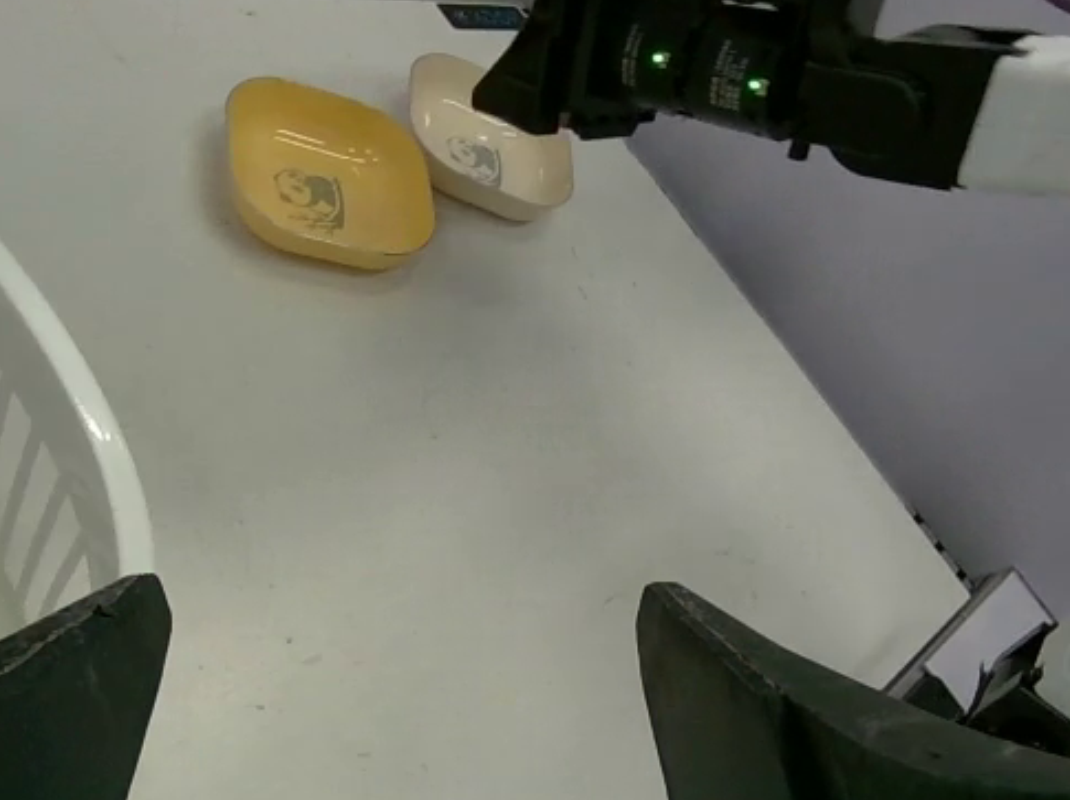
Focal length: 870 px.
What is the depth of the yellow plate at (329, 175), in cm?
59.0
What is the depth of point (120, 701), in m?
0.13
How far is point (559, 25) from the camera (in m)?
0.46
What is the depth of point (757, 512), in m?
0.65
